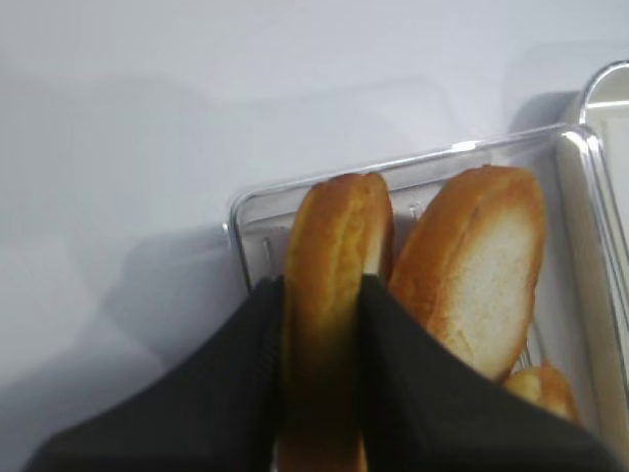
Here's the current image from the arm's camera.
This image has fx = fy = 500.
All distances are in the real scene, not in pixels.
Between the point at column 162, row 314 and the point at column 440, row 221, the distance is 10.7 cm.
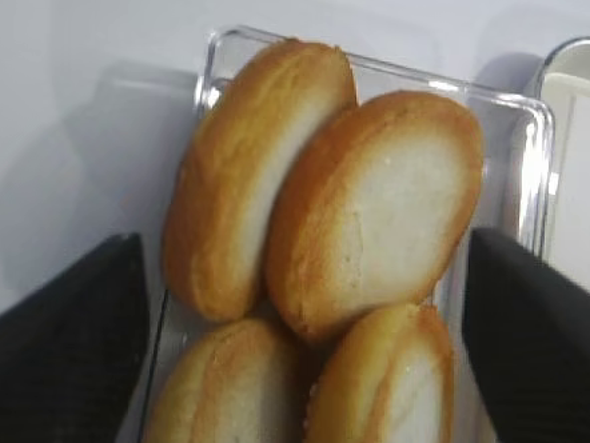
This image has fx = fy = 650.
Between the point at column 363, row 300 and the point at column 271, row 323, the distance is 3.2 cm.
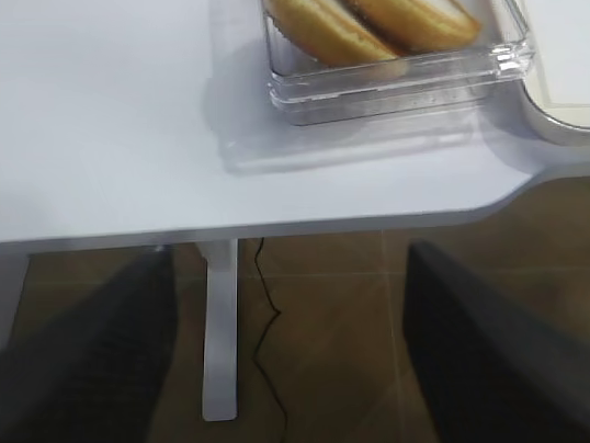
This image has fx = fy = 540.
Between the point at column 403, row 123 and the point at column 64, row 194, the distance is 20.0 cm.
